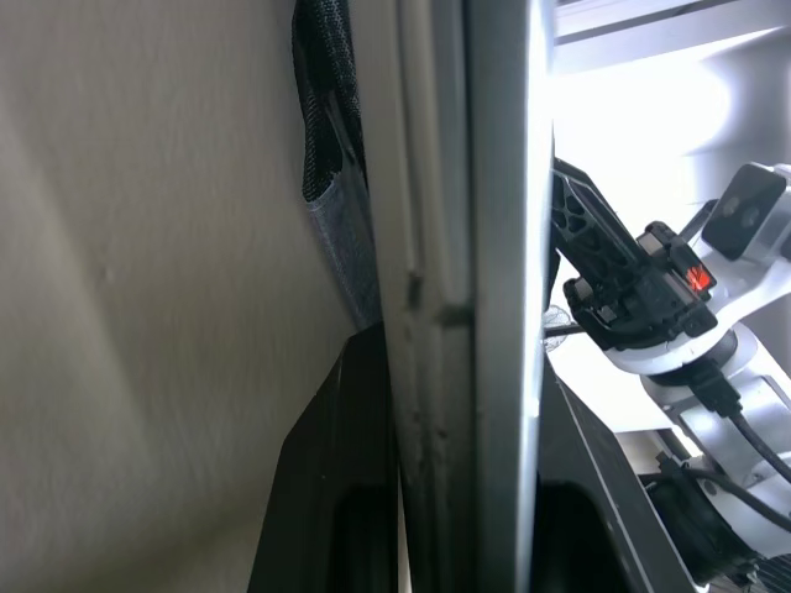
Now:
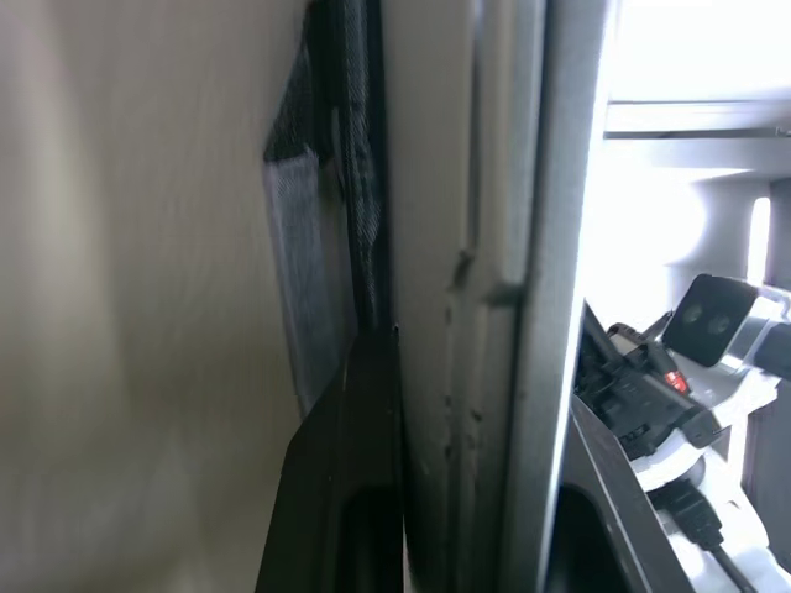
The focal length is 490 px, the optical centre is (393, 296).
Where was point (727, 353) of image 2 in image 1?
[751, 246]
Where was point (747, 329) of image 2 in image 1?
[773, 220]
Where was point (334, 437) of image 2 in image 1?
on the gripper
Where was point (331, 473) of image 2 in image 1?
on the gripper
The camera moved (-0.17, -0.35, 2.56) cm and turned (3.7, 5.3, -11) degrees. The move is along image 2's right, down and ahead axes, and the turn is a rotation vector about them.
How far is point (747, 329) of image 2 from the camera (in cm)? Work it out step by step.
In image 1: (773, 220)
Lens distortion: too large to triangulate
Depth by eye ≈ 21.4 cm
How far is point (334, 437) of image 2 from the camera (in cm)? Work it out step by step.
In image 1: it moves with the camera, so can't triangulate
Depth by eye ≈ 6.5 cm
